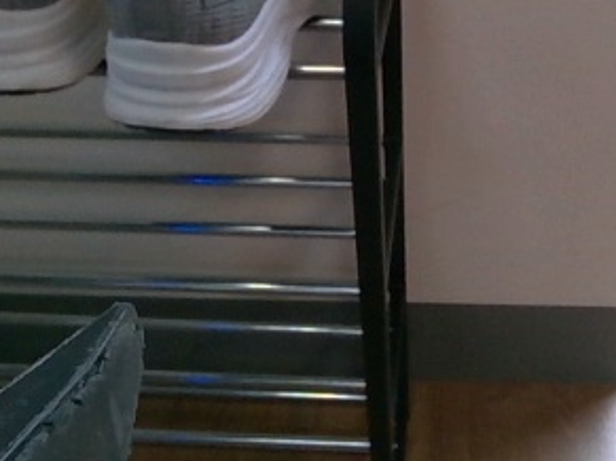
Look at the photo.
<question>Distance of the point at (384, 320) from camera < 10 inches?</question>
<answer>No.</answer>
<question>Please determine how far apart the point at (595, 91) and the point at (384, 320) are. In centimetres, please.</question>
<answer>26.7 centimetres.</answer>
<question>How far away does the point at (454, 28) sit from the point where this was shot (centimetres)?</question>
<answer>60.6 centimetres.</answer>
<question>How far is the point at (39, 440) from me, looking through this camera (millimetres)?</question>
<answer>83 millimetres.</answer>
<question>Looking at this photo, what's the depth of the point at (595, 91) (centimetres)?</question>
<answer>62.7 centimetres.</answer>
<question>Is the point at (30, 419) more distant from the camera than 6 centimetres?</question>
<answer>Yes.</answer>
